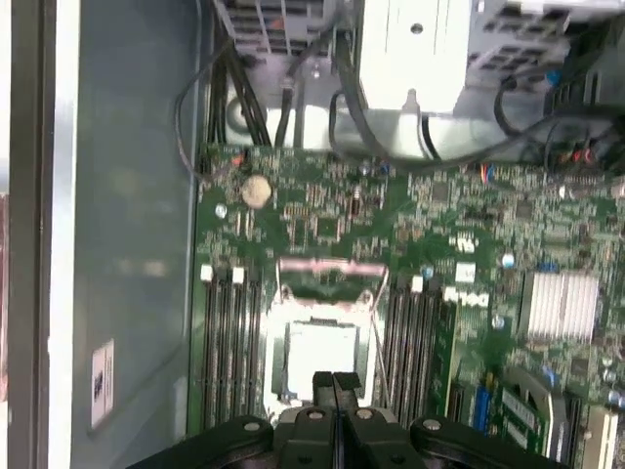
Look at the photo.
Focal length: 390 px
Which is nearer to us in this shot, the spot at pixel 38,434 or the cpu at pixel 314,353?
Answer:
spot at pixel 38,434
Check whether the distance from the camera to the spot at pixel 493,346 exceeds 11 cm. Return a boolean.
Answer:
True
